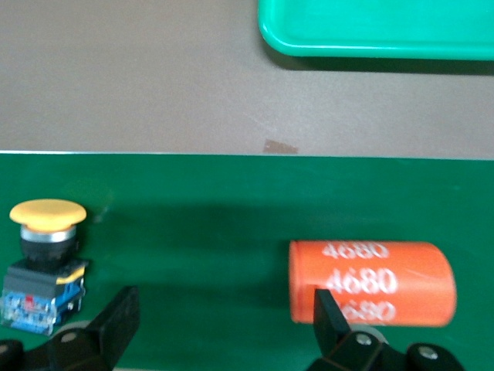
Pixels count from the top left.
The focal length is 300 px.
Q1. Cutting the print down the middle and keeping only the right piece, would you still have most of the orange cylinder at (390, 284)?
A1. yes

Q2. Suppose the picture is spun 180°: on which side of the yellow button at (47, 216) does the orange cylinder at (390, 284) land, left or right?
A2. left

